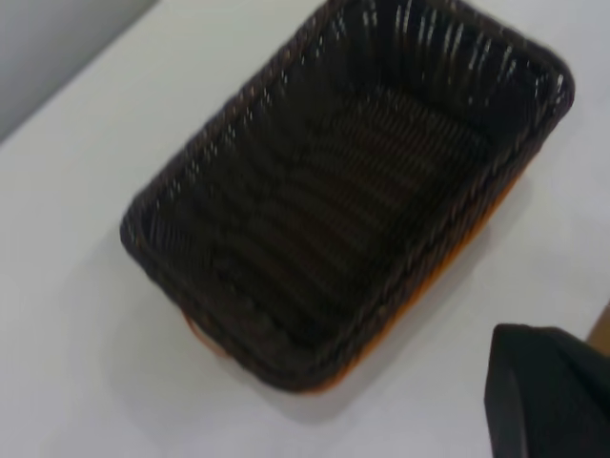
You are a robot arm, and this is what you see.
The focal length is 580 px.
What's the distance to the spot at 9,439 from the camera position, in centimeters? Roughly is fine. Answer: 51 cm
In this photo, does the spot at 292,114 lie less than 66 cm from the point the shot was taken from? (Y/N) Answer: Y
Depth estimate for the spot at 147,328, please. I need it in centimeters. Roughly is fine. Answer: 51 cm
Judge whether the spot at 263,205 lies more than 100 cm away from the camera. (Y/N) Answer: N
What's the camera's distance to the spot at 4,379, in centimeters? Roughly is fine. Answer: 53 cm
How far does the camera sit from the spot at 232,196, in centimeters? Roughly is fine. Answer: 52 cm
